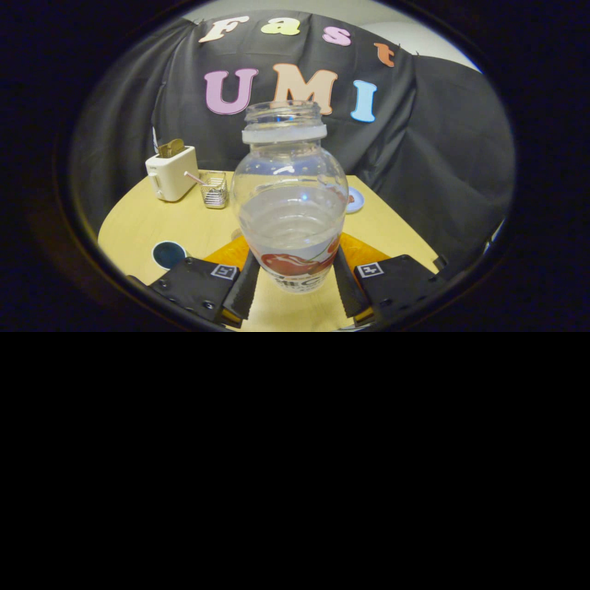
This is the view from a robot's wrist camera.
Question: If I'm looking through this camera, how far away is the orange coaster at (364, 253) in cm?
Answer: 9.0

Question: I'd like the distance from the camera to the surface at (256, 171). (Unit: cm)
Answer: 7.4

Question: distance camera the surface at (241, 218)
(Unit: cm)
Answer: 7.6

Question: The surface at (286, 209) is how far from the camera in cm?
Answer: 7.0

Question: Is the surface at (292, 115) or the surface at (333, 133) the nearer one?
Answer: surface at (292, 115)

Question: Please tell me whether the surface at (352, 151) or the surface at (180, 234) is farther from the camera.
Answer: surface at (352, 151)

